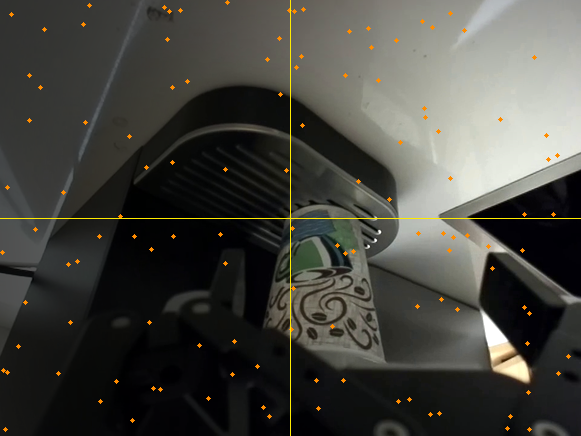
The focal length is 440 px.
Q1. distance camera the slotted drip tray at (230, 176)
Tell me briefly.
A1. Roughly 30.5 centimeters.

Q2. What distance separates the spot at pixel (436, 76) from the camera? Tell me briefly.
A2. Estimated at 27.8 centimeters.

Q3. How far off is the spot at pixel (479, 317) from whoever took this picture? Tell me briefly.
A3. I'd estimate 56.8 centimeters.

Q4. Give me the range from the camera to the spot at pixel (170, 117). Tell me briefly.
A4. I'd say 31.6 centimeters.

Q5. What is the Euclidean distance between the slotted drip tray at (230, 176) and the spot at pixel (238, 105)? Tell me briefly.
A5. ~5.1 centimeters

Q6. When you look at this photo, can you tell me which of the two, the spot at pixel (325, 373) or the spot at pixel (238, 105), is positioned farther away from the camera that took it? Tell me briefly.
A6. Looks like the spot at pixel (238, 105).

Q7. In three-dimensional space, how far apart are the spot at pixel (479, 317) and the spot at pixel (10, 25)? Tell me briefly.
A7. Close to 56.3 centimeters.

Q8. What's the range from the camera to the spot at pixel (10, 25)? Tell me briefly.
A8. Maybe 26.0 centimeters.

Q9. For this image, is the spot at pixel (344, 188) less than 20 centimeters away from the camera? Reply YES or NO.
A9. NO

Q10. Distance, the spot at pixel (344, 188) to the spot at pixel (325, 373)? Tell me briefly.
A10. Best guess: 23.5 centimeters.

